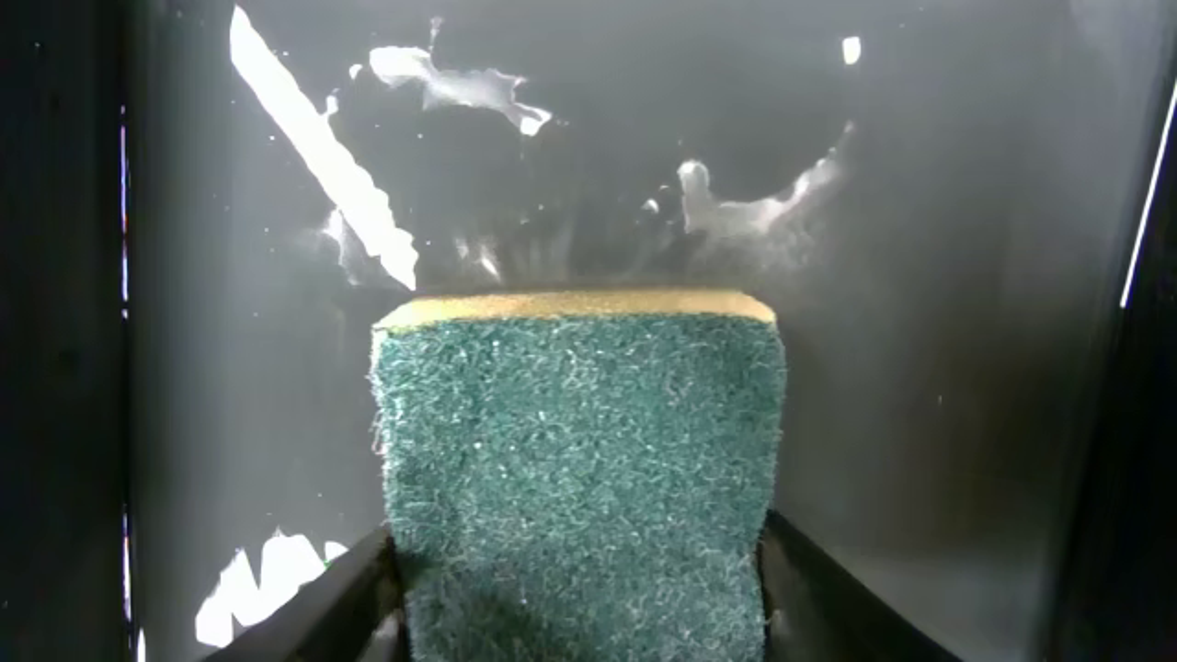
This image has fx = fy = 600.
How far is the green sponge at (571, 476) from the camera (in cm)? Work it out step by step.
True size ≈ 5.2 cm
Opposite edges: (384, 479), (772, 474)
Apparent size = √((772 − 384)² + (479 − 474)²) = 388 px
Distance = focal length × true size / apparent size = 600 × 5.2 / 388 = 8.0 cm
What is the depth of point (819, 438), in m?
0.106
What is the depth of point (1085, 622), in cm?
10.4
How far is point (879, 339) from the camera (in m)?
0.103
